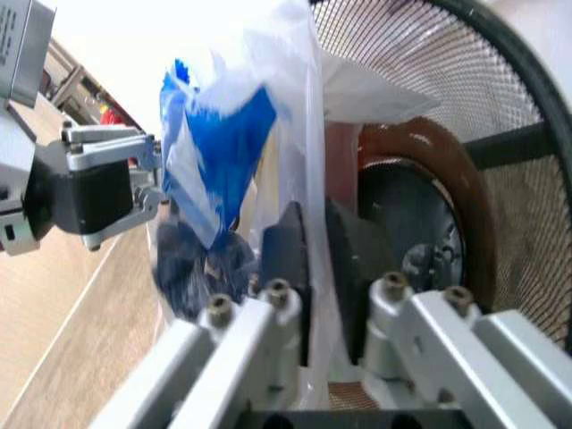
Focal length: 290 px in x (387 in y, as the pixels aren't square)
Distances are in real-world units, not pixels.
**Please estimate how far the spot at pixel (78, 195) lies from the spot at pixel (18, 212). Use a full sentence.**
The vector from the spot at pixel (78, 195) to the spot at pixel (18, 212) has a length of 27 mm.

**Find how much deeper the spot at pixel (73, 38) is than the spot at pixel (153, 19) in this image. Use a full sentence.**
The spot at pixel (73, 38) is more remote from the camera than the spot at pixel (153, 19) by 118 mm.

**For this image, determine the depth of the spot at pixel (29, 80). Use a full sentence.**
The z-distance from the camera to the spot at pixel (29, 80) is 147 mm.

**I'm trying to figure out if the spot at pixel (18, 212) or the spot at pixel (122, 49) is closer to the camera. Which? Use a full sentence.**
Of the spot at pixel (18, 212) and the spot at pixel (122, 49), the shallower in depth is the spot at pixel (18, 212).

